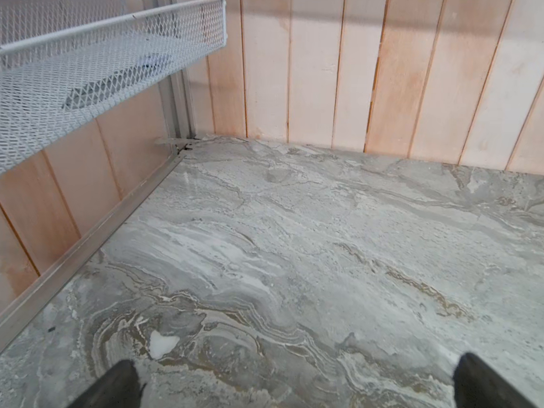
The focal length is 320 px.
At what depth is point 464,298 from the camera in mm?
255

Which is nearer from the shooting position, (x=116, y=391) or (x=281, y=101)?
(x=116, y=391)

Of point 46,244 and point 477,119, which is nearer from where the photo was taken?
point 46,244

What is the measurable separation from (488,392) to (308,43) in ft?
1.400

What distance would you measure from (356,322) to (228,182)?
0.706ft

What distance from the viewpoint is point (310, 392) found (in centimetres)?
20.7

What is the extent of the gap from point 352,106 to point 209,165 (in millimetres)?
215

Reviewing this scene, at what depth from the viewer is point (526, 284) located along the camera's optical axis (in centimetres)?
26.4

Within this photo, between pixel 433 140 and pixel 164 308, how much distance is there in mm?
400

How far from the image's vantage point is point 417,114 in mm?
434

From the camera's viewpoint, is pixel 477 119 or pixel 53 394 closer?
pixel 53 394

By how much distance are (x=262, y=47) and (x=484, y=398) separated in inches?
17.62

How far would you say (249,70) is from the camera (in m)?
0.465

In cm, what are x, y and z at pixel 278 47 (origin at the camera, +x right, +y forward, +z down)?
(1.0, 43.8, -20.2)

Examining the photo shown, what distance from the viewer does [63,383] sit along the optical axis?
0.219 meters

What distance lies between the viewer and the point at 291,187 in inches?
14.99

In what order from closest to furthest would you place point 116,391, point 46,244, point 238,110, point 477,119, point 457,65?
point 116,391 < point 46,244 < point 457,65 < point 477,119 < point 238,110

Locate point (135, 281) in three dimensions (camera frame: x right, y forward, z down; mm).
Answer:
(-112, 280, 59)

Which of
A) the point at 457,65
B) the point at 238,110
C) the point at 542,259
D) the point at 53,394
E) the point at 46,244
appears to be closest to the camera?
the point at 53,394

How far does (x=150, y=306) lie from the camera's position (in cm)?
26.1

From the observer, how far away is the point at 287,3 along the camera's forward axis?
1.336 ft

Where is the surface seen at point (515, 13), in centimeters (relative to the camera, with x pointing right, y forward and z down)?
(28.7, 34.9, -20.9)

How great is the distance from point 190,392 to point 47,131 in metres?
0.169
